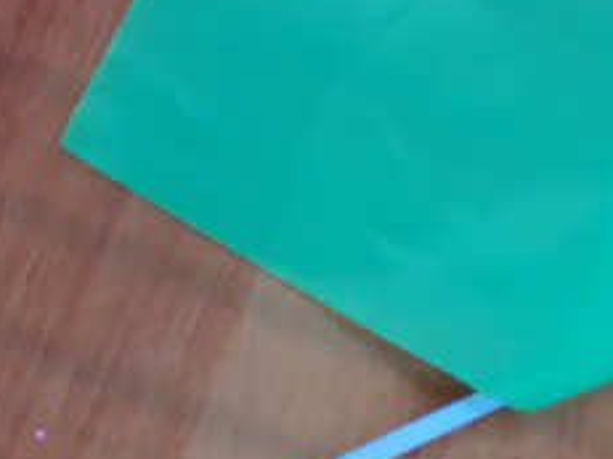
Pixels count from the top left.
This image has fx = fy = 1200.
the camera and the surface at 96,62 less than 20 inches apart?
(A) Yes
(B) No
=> A
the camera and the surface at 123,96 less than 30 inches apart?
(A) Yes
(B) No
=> A
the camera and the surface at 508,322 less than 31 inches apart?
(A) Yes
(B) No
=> A
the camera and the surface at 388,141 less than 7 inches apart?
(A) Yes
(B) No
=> B
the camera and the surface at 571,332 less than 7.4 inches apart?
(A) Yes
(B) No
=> B
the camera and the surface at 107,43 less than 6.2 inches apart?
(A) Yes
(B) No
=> B
